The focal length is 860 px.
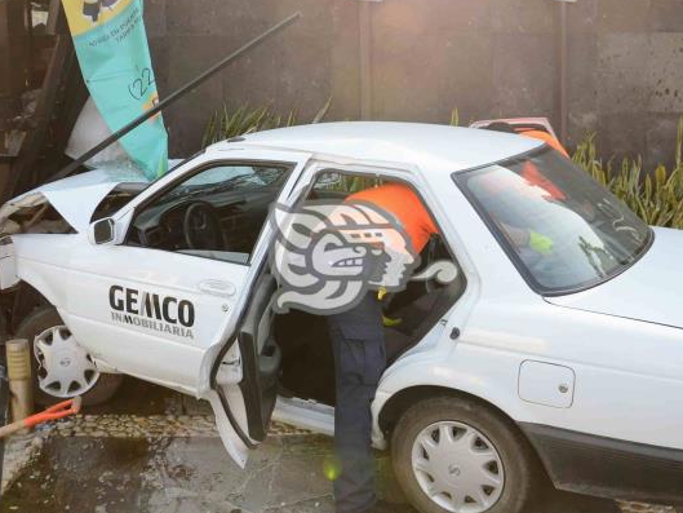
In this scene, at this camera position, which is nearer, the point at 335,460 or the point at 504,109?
the point at 335,460

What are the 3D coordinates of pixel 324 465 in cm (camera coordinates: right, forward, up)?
(-8, 426, -103)

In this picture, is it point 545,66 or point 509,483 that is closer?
point 509,483

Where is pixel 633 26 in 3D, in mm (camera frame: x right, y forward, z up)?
(2738, 8028, 2157)

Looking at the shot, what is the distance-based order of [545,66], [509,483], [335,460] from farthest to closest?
[545,66] → [335,460] → [509,483]

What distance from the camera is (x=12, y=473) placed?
4264 mm

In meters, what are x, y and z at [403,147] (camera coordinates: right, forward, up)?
(0.27, 3.69, 0.47)

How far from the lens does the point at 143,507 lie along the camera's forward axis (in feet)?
12.9

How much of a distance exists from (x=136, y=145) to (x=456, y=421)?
332cm

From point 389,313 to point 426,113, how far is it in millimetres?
4229

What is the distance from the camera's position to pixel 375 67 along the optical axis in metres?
7.84

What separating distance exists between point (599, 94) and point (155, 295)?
18.1 feet

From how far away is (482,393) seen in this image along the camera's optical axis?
3.30 meters

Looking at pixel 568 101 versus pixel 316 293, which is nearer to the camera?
pixel 316 293

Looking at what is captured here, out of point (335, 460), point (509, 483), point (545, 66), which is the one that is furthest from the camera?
point (545, 66)

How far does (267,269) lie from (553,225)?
1.23m

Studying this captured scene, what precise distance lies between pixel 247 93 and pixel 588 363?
17.8 feet

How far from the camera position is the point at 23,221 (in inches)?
204

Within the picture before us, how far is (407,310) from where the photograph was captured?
13.3ft

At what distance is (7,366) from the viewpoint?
461 centimetres

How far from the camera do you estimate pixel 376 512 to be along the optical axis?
3.71 meters

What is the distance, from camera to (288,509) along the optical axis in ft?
12.7

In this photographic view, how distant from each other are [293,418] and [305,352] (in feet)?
1.42
